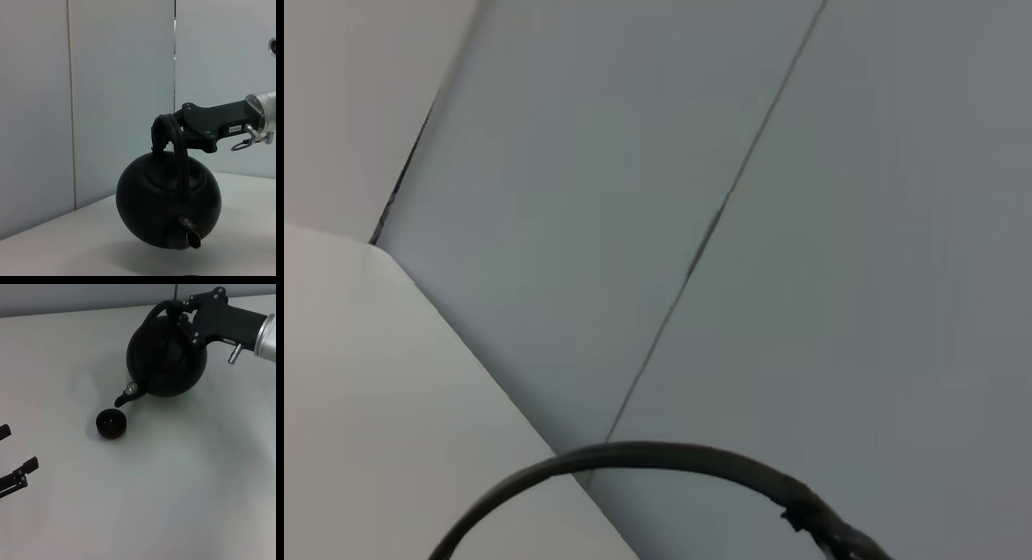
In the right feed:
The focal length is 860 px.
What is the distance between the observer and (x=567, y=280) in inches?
25.28

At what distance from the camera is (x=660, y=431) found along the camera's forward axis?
544 millimetres

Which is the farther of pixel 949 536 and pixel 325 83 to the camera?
pixel 325 83

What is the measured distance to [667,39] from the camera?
24.10 inches

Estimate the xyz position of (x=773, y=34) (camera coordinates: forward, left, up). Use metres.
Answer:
(0.540, -0.073, 0.154)

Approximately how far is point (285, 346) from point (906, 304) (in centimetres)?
38.2

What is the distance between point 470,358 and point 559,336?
0.312 feet

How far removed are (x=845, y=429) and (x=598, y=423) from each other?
0.195m

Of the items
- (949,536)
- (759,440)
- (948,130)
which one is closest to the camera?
(949,536)

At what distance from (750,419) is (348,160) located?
0.485 metres

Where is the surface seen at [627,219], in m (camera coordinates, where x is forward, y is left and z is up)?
(0.606, 0.022, 0.043)

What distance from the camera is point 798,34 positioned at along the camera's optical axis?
1.723 ft

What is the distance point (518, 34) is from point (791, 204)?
0.358 meters

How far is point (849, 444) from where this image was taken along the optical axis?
44.7 cm

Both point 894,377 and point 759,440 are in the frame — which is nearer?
point 894,377

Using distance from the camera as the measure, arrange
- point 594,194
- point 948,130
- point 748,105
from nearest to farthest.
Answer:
point 948,130, point 748,105, point 594,194

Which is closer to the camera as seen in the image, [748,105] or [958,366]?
[958,366]

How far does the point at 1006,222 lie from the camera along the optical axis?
1.343 ft

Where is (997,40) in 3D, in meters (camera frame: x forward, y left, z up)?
(0.431, -0.170, 0.120)

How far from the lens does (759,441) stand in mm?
489

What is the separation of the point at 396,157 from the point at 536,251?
22.4 centimetres

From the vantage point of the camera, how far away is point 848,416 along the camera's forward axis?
45.0cm

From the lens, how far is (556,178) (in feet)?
2.219
